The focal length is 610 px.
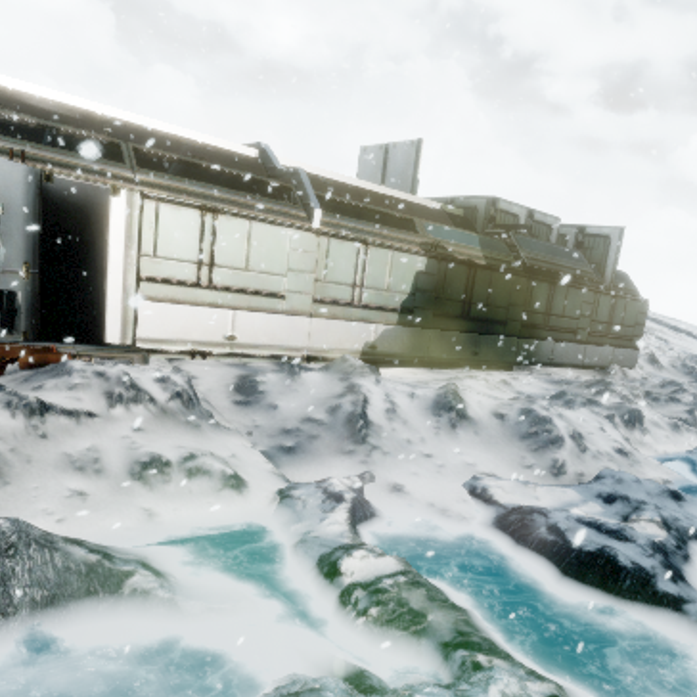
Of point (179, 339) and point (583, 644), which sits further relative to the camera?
point (179, 339)

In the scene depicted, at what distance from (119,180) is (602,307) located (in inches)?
600

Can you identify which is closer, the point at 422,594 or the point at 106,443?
the point at 422,594

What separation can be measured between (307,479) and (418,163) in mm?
16223

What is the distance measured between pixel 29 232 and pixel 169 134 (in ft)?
16.2

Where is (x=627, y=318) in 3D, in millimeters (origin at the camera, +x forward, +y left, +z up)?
(21227, -10037, 1024)

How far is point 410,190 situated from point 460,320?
760 cm

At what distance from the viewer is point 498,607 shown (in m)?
5.98

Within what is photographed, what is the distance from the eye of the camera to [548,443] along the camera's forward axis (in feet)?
34.8

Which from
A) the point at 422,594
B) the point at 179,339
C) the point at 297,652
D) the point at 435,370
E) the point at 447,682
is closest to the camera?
the point at 447,682

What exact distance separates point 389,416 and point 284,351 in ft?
13.1

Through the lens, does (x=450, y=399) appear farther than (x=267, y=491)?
Yes

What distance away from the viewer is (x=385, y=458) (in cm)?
912

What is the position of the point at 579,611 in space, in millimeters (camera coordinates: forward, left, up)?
(5804, -2378, -2714)

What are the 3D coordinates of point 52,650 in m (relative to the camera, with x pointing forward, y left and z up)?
(4.61, 2.18, -2.26)

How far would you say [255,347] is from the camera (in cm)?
1315

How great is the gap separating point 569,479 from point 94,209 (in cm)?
924

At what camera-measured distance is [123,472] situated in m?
7.15

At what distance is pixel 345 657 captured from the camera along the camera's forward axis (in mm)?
4670

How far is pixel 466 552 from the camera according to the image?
280 inches

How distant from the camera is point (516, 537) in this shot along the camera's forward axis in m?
7.09

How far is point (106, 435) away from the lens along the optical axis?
7.65 metres

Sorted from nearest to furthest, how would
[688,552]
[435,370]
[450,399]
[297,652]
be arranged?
1. [297,652]
2. [688,552]
3. [450,399]
4. [435,370]
